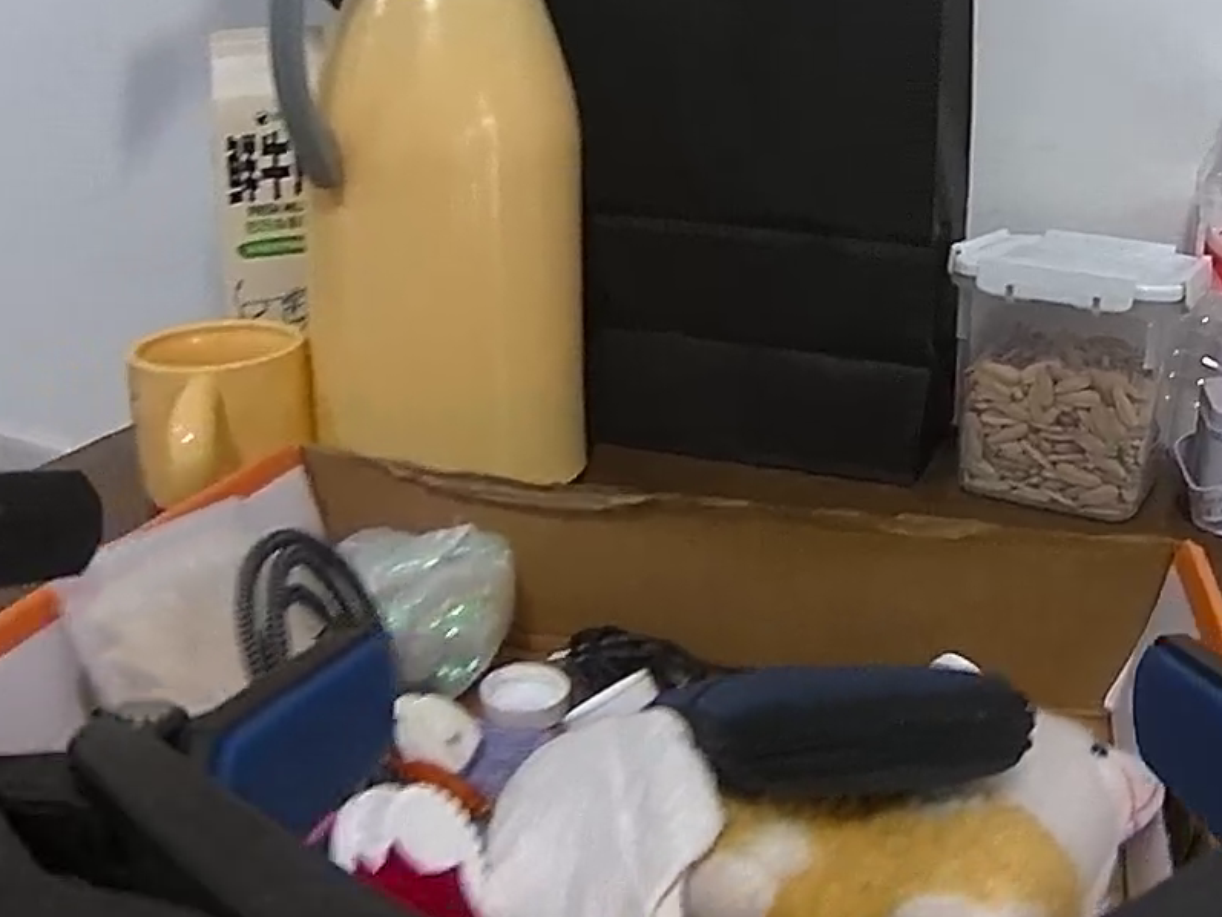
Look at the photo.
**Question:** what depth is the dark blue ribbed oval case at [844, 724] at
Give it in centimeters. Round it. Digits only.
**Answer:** 24

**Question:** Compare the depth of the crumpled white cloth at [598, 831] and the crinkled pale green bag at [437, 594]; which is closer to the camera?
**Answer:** crumpled white cloth

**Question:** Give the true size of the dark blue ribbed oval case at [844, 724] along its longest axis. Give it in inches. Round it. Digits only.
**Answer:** 3

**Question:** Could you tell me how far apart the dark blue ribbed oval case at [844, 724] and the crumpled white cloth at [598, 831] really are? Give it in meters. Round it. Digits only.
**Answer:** 0.07

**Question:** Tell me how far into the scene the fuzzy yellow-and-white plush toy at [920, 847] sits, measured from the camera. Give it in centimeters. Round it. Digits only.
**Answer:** 23

